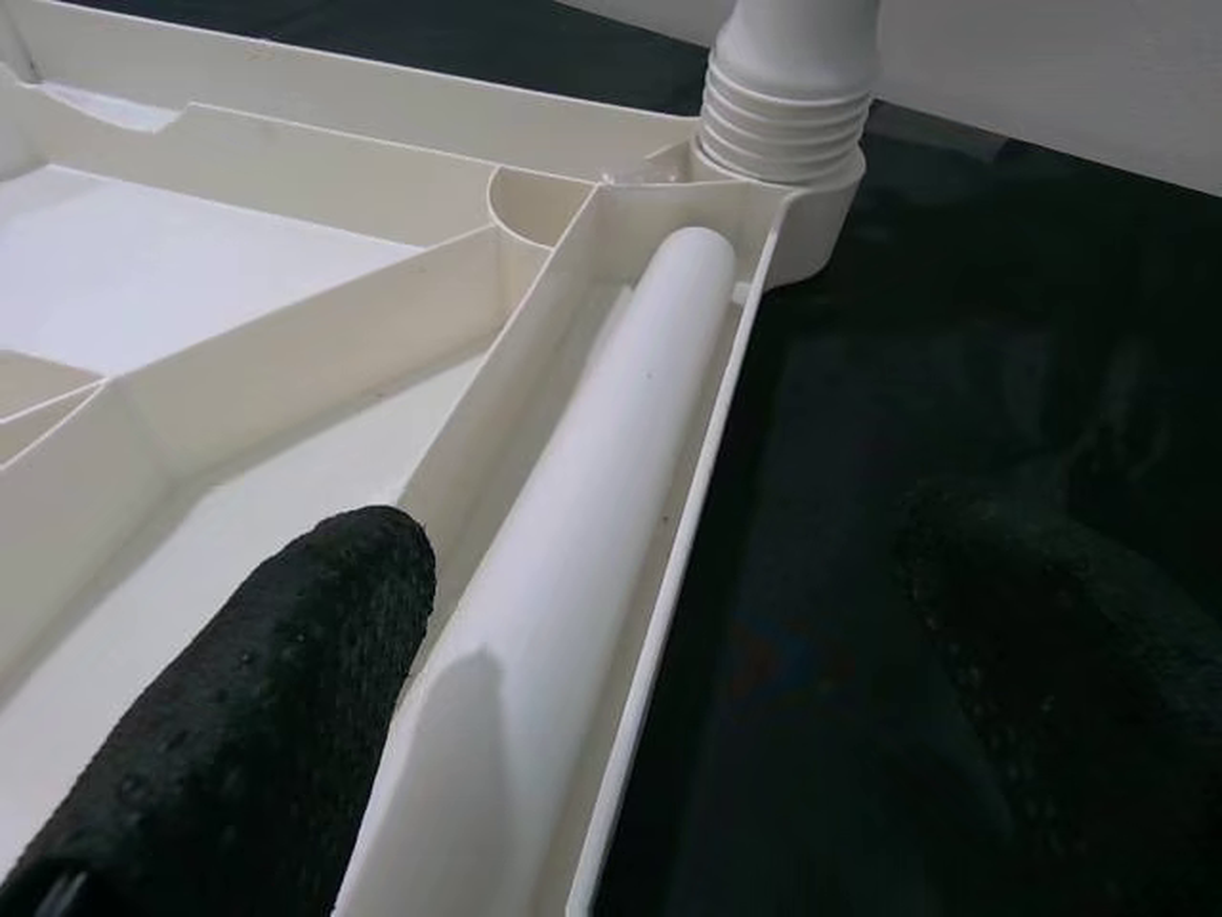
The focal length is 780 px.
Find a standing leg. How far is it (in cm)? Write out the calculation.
Position in the image: (783, 115)
Edge pixels: (705, 78), (872, 98)
Size in the image = sqrt((872 - 705)^2 + (98 - 78)^2) = 168 px
True size ≈ 4.8 cm
Distance from the camera = focal length * true size / size in the image = 780 * 4.8 / 168 = 22.3 cm
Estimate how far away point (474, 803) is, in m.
0.106
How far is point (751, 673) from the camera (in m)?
0.161
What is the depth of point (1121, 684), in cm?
6.3
